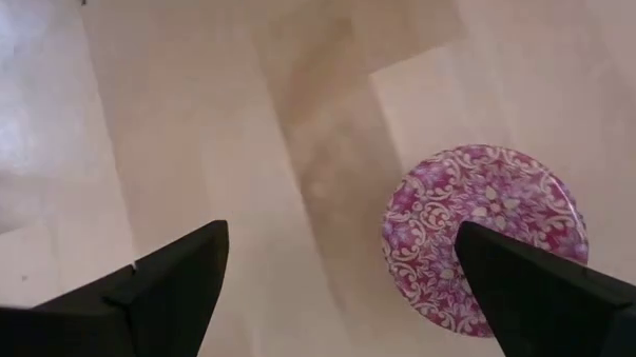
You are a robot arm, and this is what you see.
Which lies at the greater depth: point (327, 164) or point (66, 205)? point (66, 205)
Point (477, 160) vs point (160, 151): is the first one nearer the camera? (yes/no) yes
Check whether the distance from the camera to point (543, 55) exceeds 6 centimetres. (yes/no) yes
How far does the camera sit from point (217, 95)? Measure in centimeters. Roughly is fine. 17 centimetres
i need the depth for point (85, 17)
Measure in centimeters. Roughly is fine. 19 centimetres
Based on this photo, what's the distance between point (85, 17) and point (477, 160)? Measure in centimeters. Roughly is fine. 21 centimetres
Determine the distance from point (160, 151) to point (217, 95). Measure in centimeters. Roughly is fine. 4 centimetres
